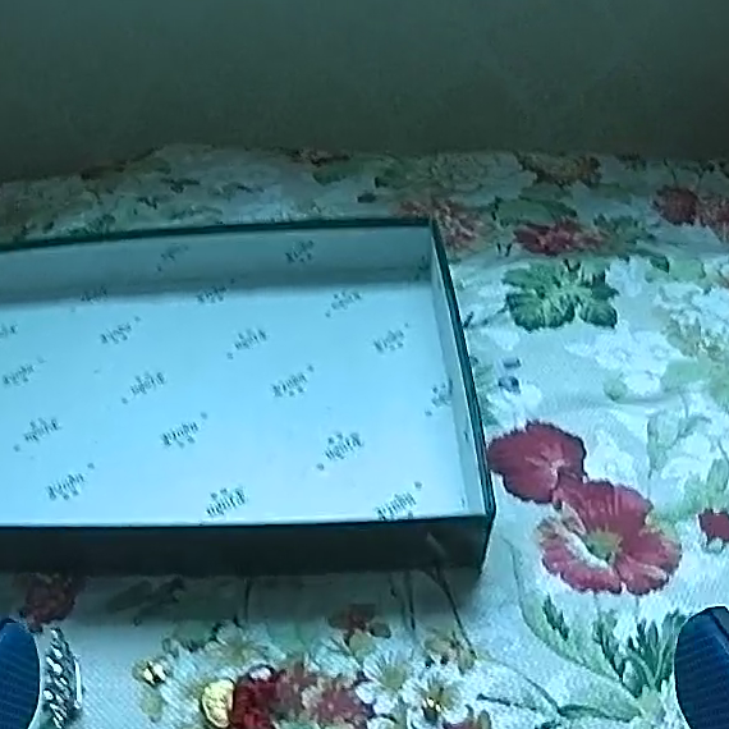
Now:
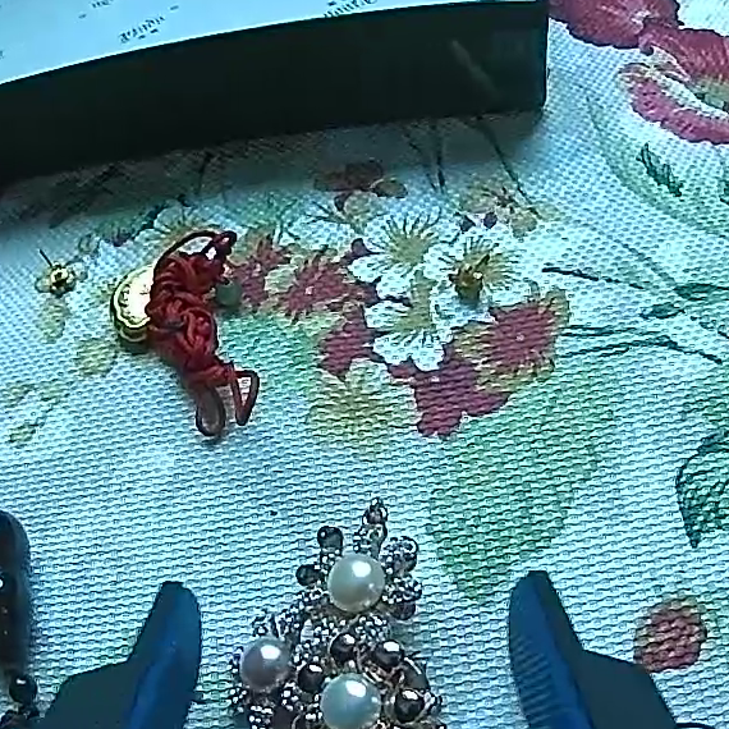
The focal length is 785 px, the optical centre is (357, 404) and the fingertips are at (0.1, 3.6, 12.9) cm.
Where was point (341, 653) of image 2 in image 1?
out of view
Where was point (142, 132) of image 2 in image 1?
[203, 563]
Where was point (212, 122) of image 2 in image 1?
[253, 563]
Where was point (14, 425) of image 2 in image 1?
out of view
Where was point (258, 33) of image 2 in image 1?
[301, 526]
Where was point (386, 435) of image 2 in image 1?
out of view
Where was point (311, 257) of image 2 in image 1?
[330, 682]
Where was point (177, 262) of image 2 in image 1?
[248, 687]
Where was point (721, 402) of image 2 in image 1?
out of view
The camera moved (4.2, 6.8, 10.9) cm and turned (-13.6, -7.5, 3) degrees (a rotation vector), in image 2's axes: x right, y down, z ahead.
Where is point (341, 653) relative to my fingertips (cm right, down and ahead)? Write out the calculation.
In image 1: out of view, so can't triangulate
Estimated depth ≈ 11.7 cm
Right of the camera ≈ -0.2 cm
Down from the camera ≈ 3.9 cm
Offset = (right, down, depth) - fingertips = (-0.2, 3.9, 11.7) - (0.1, 3.6, 12.9) = (-0.3, 0.3, -1.2) cm
Between the fingers? yes
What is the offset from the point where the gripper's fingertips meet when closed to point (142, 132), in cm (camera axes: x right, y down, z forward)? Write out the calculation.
In image 1: (203, 563)
Lens distortion: too large to triangulate
Estimated depth ≈ 20.6 cm
Right of the camera ≈ -6.1 cm
Down from the camera ≈ -7.7 cm
Offset = (right, down, depth) - fingertips = (-6.1, -7.7, 20.6) - (0.1, 3.6, 12.9) = (-6.2, -11.3, 7.7) cm
Between the fingers? no
